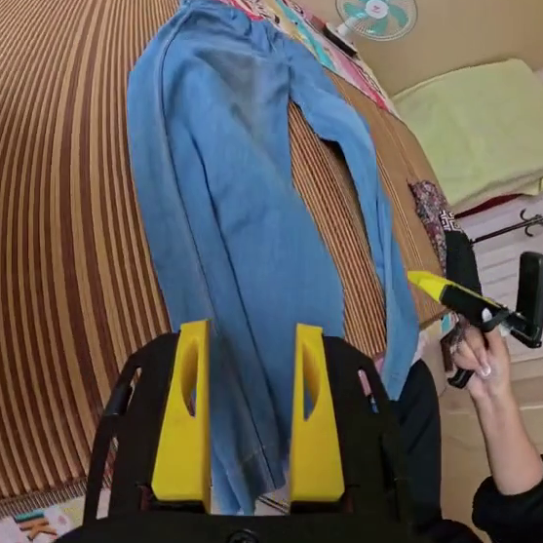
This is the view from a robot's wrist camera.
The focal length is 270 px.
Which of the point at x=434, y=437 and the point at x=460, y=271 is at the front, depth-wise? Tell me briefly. Should be the point at x=434, y=437.
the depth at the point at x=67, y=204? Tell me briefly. Looks like 18.3cm.
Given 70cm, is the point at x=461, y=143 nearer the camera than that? No.
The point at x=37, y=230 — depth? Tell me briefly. Maybe 16.2cm.
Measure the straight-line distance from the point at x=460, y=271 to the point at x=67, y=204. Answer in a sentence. I'd say 92.4cm.
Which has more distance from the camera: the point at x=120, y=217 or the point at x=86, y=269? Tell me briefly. The point at x=120, y=217, I'd say.
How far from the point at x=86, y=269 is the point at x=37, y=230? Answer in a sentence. The distance is about 5.2cm.
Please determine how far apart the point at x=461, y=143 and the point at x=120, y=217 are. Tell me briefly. roughly 205.1cm
